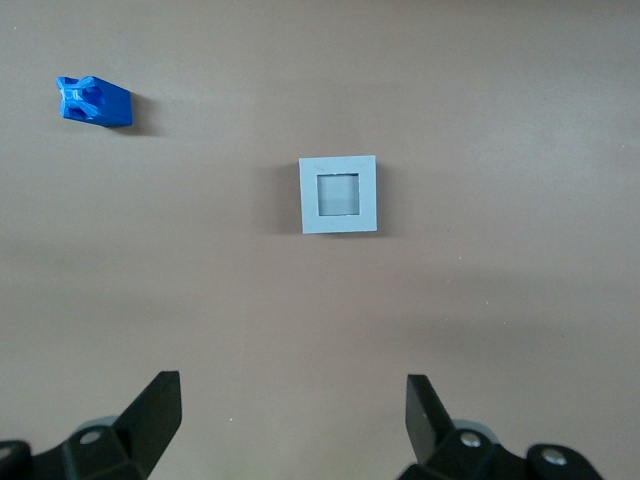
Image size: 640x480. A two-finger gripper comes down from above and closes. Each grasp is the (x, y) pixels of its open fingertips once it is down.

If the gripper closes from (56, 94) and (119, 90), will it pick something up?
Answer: Yes

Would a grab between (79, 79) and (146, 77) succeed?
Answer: No

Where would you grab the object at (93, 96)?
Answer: [[78, 69], [85, 132]]

